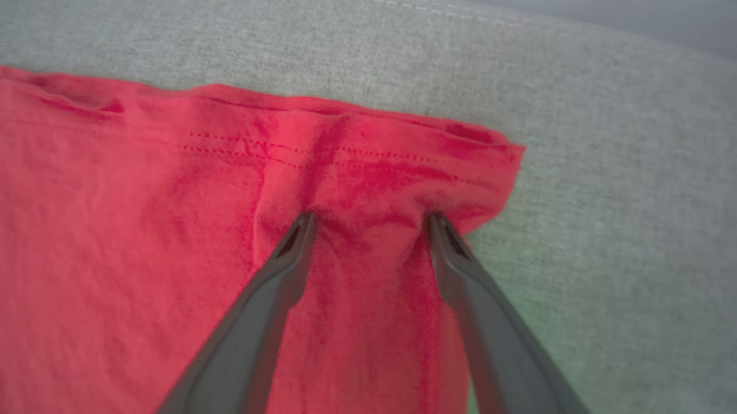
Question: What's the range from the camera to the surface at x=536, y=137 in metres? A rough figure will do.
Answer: In this image, the depth of the surface at x=536, y=137 is roughly 0.11 metres.

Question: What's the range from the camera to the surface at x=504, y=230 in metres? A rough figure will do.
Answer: In this image, the depth of the surface at x=504, y=230 is roughly 0.10 metres.

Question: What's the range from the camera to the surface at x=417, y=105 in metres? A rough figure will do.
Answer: In this image, the depth of the surface at x=417, y=105 is roughly 0.12 metres.

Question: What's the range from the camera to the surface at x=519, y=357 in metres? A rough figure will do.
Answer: In this image, the depth of the surface at x=519, y=357 is roughly 0.06 metres.

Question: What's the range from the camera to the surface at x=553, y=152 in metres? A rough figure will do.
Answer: In this image, the depth of the surface at x=553, y=152 is roughly 0.11 metres.

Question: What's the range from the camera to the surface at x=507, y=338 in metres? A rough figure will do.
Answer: In this image, the depth of the surface at x=507, y=338 is roughly 0.06 metres.

